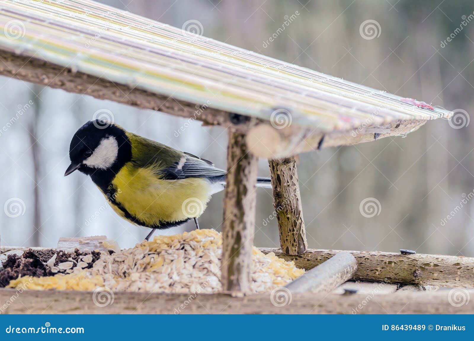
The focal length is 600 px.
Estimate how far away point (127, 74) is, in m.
0.27
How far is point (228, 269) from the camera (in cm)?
29.0
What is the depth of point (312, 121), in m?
0.26
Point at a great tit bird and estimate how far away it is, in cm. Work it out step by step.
Position in the image: (145, 176)
Edges: (70, 146), (270, 186)
Apparent size = √((270 − 70)² + (186 − 146)²) = 204 px
Physical size ≈ 13.0 cm
Distance from the camera = focal length × physical size ÷ apparent size = 600 × 13.0 ÷ 204 = 38.2 cm
